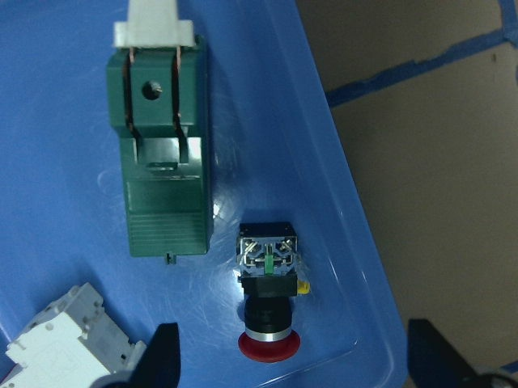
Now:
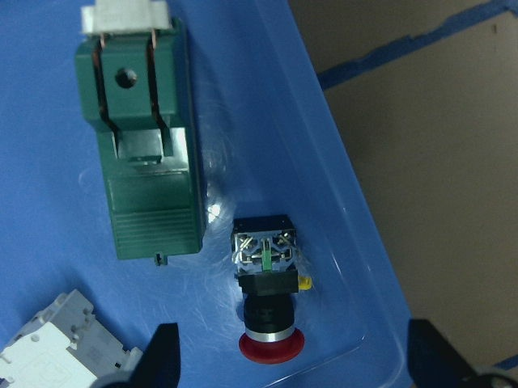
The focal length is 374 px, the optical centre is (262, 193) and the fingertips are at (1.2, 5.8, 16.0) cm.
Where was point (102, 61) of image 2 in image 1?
[131, 74]
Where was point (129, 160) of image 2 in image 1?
[148, 165]
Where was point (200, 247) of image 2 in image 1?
[207, 249]
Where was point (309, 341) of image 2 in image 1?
[304, 343]
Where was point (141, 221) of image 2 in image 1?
[154, 222]
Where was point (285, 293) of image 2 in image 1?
[284, 296]
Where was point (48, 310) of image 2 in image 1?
[62, 301]
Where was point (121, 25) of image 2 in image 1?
[149, 41]
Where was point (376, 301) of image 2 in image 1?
[369, 308]
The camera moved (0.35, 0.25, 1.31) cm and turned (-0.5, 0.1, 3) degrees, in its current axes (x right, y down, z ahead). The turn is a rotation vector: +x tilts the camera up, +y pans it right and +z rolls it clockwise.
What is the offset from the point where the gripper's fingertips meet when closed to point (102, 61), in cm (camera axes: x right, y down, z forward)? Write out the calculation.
Match in image 1: (131, 74)
Lens distortion: small
With the camera's turn undone = (131, 74) rotated by (0.5, -0.1, -3) degrees = (124, 77)
Shift in x = 124 - 102 = 22 px
Pixels from centre = 124 - 262 = -138 px
Depth = (focal length * move right - pixels from centre * move ahead) / shift = (374 * 0.35 - (-138) * 1.31) / 22 = (130.9 - (-180.78)) / 22 = 311.68 / 22 = 14.2 cm
Right of the camera = (x - centre x) * depth / focal length = (102 - 262) * 14.2 / 374 = -6.1 cm
Down from the camera = (y - centre y) * depth / focal length = (61 - 193) * 14.2 / 374 = -5.0 cm
Offset = (right, down, depth) - fingertips = (-6.1, -5.0, 14.2) - (1.2, 5.8, 16.0) = (-7.3, -10.8, -1.8) cm
Is that point where the fingertips would close? no
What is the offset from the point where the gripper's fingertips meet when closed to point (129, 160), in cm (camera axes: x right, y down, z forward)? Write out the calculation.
Match in image 1: (148, 165)
Lens distortion: small
With the camera's turn undone = (148, 165) rotated by (0.5, -0.1, -3) degrees = (146, 168)
Shift in x = 146 - 129 = 17 px
Pixels from centre = 146 - 262 = -116 px
Depth = (focal length * move right - pixels from centre * move ahead) / shift = (374 * 0.35 - (-116) * 1.31) / 17 = (130.9 - (-151.96)) / 17 = 282.86 / 17 = 16.6 cm
Right of the camera = (x - centre x) * depth / focal length = (129 - 262) * 16.6 / 374 = -5.9 cm
Down from the camera = (y - centre y) * depth / focal length = (160 - 193) * 16.6 / 374 = -1.5 cm
Offset = (right, down, depth) - fingertips = (-5.9, -1.5, 16.6) - (1.2, 5.8, 16.0) = (-7.1, -7.3, 0.6) cm
Is that point where the fingertips would close? no
